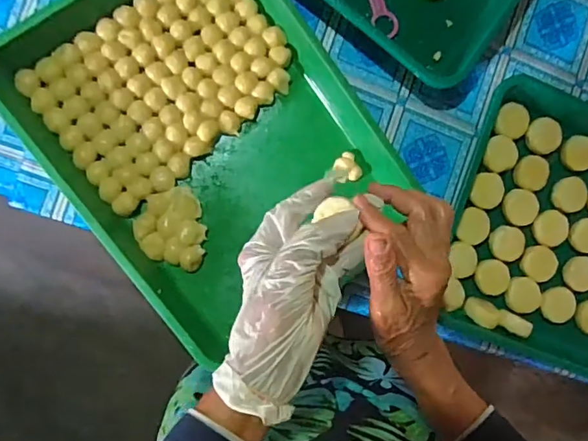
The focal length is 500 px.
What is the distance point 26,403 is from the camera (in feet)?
4.108

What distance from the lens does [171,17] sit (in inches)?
20.32

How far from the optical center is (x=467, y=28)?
1.764 feet

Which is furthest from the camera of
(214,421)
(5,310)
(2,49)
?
(5,310)

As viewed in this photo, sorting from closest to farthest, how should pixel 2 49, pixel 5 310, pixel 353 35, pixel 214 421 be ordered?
pixel 214 421 → pixel 2 49 → pixel 353 35 → pixel 5 310

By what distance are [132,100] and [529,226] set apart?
437mm

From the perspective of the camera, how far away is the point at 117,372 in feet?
4.342

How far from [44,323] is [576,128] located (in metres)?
1.221

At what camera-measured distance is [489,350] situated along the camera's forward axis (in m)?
0.535

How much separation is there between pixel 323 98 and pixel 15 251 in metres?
1.013

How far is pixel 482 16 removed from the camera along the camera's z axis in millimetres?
536

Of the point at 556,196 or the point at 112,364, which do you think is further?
the point at 112,364

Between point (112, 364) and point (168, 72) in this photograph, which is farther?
point (112, 364)

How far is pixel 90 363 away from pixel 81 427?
0.514ft

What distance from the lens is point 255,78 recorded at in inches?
20.42

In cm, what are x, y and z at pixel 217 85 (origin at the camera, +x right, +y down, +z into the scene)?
(-7.3, -13.3, 51.8)

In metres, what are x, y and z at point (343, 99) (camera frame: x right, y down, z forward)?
(0.053, -0.121, 0.506)

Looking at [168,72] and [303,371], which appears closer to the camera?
[303,371]

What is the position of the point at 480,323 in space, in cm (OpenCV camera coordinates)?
(19.9, 10.9, 50.4)

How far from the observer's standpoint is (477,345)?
0.539 meters

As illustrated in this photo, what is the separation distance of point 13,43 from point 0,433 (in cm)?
108.6

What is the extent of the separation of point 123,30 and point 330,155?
232 millimetres

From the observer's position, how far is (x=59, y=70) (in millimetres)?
511
